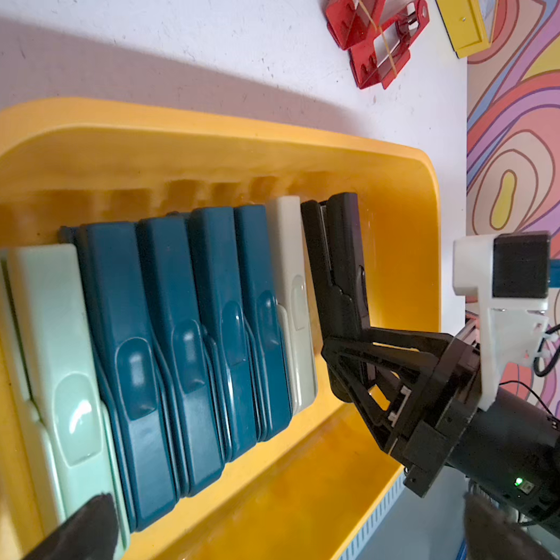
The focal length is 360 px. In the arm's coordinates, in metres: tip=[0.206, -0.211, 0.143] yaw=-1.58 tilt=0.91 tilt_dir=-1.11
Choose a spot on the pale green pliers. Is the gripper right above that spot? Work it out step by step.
Pale green pliers: pixel (52, 342)
Where the gripper would land: (120, 421)
Gap right in the image: about -0.025 m
Gap up in the image: about 0.036 m
Image right, in the arm's axes = (cos(yaw), sin(yaw)) = (cos(-1.58), sin(-1.58)) = (-0.009, -1.000)
Image up, in the arm's axes = (-sin(yaw), cos(yaw)) = (1.000, -0.009)
Move = gap right * image right + gap up * image up = -0.025 * (-0.009, -1.000) + 0.036 * (1.000, -0.009) = (0.036, 0.025) m
New position = tip + move = (0.206, -0.211) + (0.036, 0.025) = (0.242, -0.186) m
Distance to move = sqrt(0.036^2 + 0.025^2) = 0.044 m
Lined up (within 0.02 m)? 0.044 >= 0.02, so no
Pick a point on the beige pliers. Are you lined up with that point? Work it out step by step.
Beige pliers: pixel (290, 277)
Where the gripper would land: (120, 421)
Gap right in the image: about 0.109 m
Gap up in the image: about 0.058 m
Image right, in the arm's axes = (cos(yaw), sin(yaw)) = (cos(-1.58), sin(-1.58)) = (-0.009, -1.000)
Image up, in the arm's axes = (-sin(yaw), cos(yaw)) = (1.000, -0.009)
Move = gap right * image right + gap up * image up = 0.109 * (-0.009, -1.000) + 0.058 * (1.000, -0.009) = (0.057, -0.110) m
New position = tip + move = (0.206, -0.211) + (0.057, -0.110) = (0.263, -0.321) m
Distance to move = sqrt(0.057^2 + (-0.110)^2) = 0.124 m
Lined up (within 0.02 m)? 0.124 >= 0.02, so no
